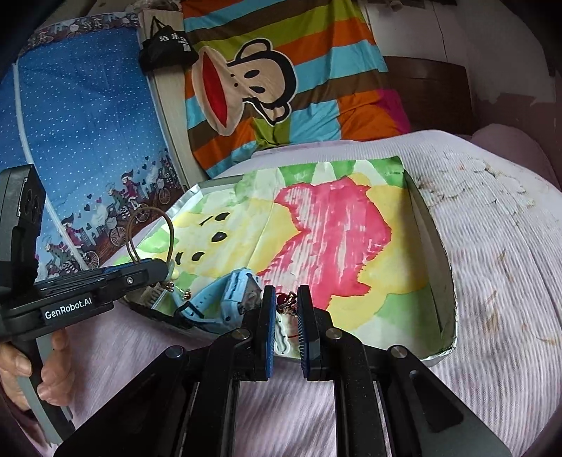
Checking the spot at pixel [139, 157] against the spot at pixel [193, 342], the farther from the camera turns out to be the spot at pixel [139, 157].
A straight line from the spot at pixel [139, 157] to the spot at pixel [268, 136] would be 71.5 centimetres long.
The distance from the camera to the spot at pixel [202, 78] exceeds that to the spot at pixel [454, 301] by 94.3 centimetres.
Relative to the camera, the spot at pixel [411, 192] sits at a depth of 23.0 centimetres.
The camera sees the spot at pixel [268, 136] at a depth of 114.0 centimetres.
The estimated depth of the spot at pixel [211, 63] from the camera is 100.3 centimetres.
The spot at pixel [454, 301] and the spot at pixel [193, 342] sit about 21.4 centimetres from each other.
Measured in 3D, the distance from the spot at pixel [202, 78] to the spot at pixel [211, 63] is 12.4 centimetres.
